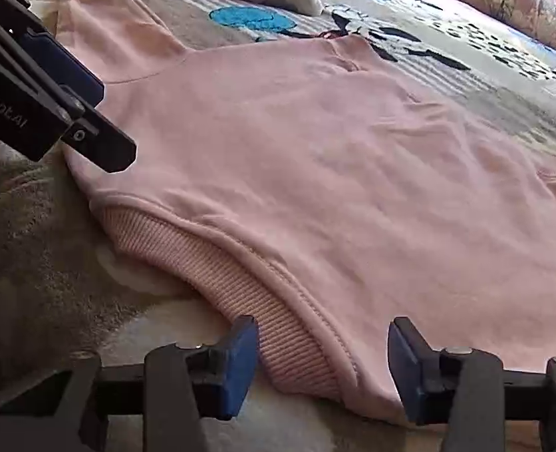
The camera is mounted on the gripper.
How far away does pixel [158, 40] sit from the point where this was shot?
~0.38 metres
quick q: pixel [427, 245] farther from cam than pixel [461, 90]? True or false?
False
What distance separates pixel [388, 13] from the camera?
~0.80 metres
Please compare pixel [97, 375] and pixel [199, 233] and say which is nearer to the camera.
Pixel [97, 375]
How far does pixel [427, 245] sit from pixel [133, 295]?
~0.15 metres
Say how far pixel [388, 13] is from pixel [461, 90].
~0.36 metres
Tell me how far it is between pixel [97, 375] and pixel [158, 40].
~0.35 metres
